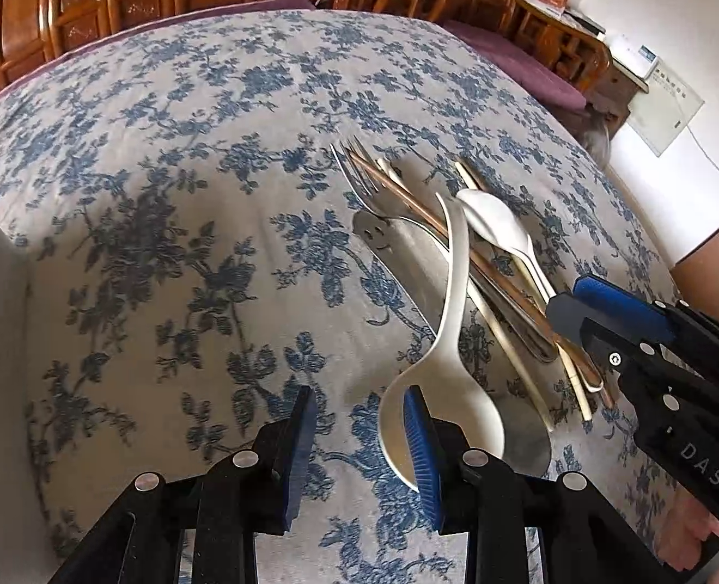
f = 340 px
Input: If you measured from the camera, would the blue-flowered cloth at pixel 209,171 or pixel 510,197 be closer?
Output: the blue-flowered cloth at pixel 209,171
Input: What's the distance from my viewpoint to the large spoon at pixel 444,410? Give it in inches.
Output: 5.2 inches
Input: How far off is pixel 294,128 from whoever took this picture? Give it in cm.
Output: 21.7 centimeters
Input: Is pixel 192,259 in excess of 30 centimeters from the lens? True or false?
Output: false
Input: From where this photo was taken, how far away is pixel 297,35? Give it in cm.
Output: 32.3 centimeters
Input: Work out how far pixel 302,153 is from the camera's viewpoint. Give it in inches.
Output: 8.1 inches
